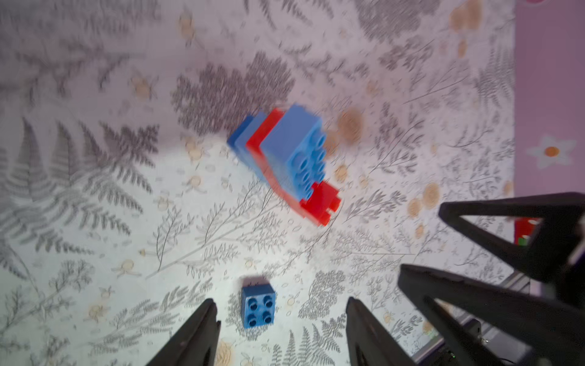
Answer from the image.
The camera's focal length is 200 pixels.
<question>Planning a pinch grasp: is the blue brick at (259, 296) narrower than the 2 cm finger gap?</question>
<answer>No</answer>
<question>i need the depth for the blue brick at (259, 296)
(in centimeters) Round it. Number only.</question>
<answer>21</answer>
